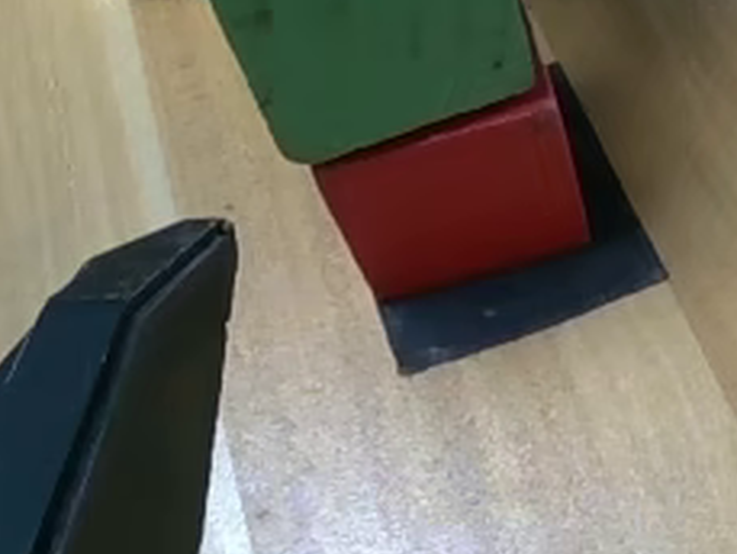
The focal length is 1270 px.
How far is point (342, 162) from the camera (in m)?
0.20
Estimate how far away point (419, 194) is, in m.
0.21
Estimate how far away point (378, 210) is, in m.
0.21
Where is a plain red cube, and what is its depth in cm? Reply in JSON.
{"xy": [455, 201], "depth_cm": 20.9}
